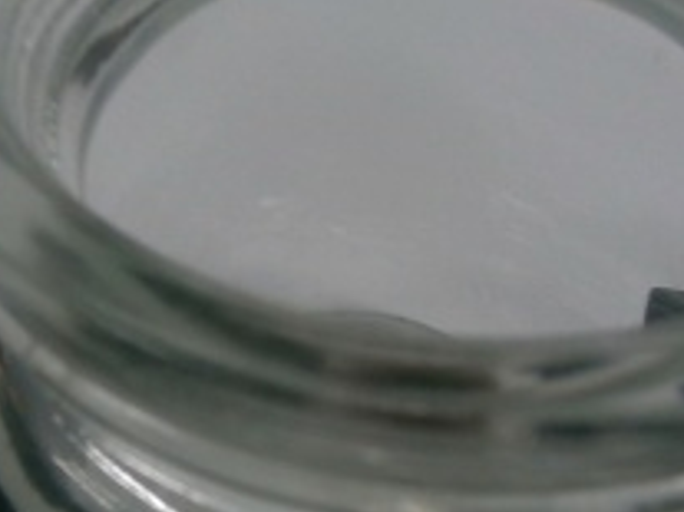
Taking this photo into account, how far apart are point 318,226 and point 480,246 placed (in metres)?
0.038

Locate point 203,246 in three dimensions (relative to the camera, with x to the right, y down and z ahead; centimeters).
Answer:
(-3.3, -0.2, 16.7)

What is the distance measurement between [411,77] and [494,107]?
24 mm

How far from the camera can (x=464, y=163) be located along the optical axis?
0.187 meters

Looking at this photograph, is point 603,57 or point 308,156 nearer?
point 308,156

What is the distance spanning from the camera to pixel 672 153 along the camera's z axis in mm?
197

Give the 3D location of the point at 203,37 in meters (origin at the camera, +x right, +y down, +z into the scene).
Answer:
(-0.040, -0.063, 0.207)

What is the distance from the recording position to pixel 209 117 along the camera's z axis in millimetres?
189

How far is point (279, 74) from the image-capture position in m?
0.200

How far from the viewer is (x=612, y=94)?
207mm

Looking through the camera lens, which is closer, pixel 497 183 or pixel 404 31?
pixel 497 183

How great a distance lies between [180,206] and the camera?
173mm

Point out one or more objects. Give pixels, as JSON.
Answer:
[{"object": "clear glass jar", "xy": [437, 295]}]

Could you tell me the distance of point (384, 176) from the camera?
0.182 metres

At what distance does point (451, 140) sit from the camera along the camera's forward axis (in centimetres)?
19.1

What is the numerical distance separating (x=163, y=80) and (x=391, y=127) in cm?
6.4

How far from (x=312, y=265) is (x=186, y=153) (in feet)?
0.154
